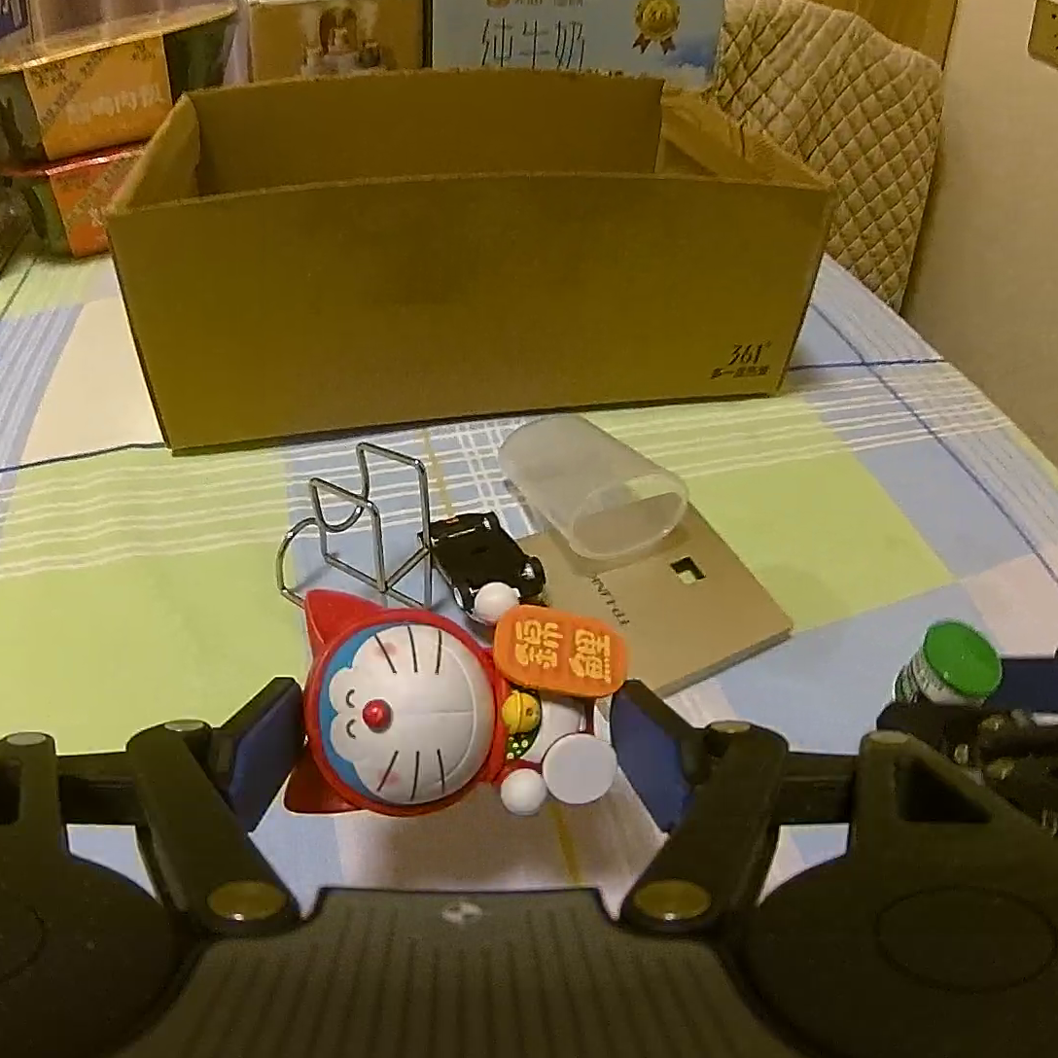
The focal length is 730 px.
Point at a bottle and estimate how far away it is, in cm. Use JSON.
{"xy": [954, 667], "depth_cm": 17.6}
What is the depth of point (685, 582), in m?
0.275
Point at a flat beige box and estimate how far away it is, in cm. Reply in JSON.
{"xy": [683, 609], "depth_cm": 26.6}
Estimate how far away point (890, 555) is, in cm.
29.9
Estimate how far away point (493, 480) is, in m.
0.331
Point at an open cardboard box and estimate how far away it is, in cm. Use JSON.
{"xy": [467, 309], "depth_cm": 30.9}
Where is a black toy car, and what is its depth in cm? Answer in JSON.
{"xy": [487, 556], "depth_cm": 27.2}
